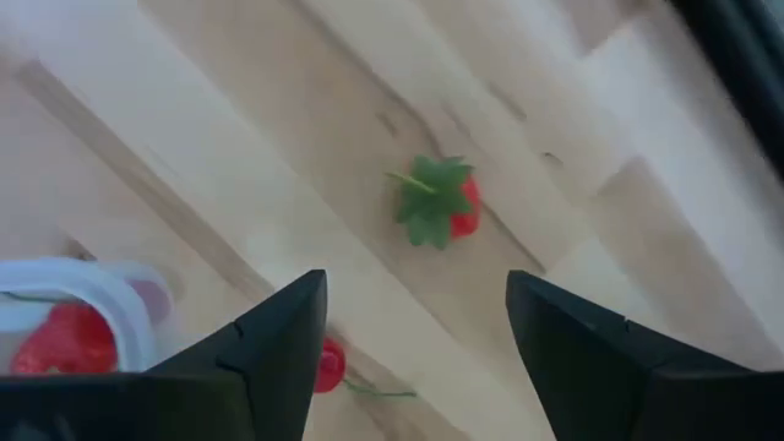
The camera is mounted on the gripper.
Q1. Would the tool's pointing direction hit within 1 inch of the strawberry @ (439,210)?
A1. yes

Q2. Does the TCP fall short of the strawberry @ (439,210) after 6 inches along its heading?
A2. no

